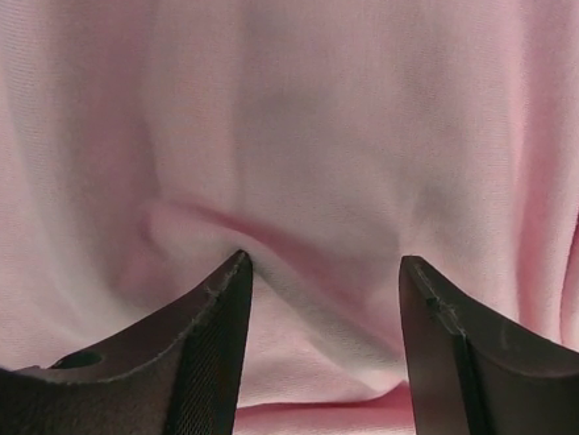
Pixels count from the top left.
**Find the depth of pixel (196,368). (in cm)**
9.1

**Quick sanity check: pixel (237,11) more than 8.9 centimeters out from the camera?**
yep

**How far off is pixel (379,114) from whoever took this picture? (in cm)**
13.6

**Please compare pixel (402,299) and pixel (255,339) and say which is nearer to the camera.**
pixel (402,299)

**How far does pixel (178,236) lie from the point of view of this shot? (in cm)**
14.9

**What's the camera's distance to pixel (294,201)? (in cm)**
14.6

